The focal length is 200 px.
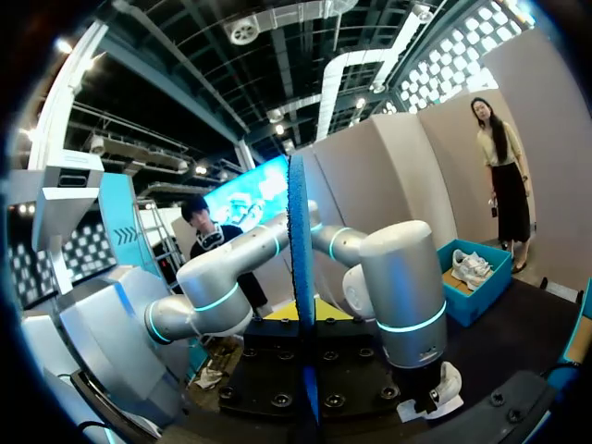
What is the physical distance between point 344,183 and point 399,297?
1.82m

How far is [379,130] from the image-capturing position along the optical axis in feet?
5.15

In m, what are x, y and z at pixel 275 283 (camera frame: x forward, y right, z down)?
(2.189, -0.395, 0.651)

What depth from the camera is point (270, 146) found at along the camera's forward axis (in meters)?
6.92

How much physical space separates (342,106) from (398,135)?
15.863 feet

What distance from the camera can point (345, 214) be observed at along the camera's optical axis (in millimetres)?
2001

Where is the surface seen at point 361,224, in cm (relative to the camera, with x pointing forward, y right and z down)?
(196.3, 53.8, -3.6)

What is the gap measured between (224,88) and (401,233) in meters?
5.43

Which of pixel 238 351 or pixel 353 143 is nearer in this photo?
pixel 353 143

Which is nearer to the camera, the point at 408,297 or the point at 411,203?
the point at 408,297

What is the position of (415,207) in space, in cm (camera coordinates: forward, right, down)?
(167.7, 103.0, -19.4)

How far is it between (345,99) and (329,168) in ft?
16.35

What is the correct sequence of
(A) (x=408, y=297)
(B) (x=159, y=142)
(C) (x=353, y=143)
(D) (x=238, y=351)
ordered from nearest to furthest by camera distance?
(A) (x=408, y=297) < (C) (x=353, y=143) < (D) (x=238, y=351) < (B) (x=159, y=142)

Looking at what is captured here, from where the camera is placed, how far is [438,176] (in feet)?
5.93

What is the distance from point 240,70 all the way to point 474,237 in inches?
216.43

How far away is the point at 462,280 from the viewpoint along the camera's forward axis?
2.114 feet

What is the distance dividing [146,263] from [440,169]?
3.46m

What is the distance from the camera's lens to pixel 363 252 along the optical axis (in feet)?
0.71

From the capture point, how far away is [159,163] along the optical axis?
414.2 centimetres

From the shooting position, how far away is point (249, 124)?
5635mm

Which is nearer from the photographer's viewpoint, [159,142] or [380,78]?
[159,142]

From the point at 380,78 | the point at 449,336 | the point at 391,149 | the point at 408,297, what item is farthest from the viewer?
the point at 380,78

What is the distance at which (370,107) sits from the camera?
5619 mm
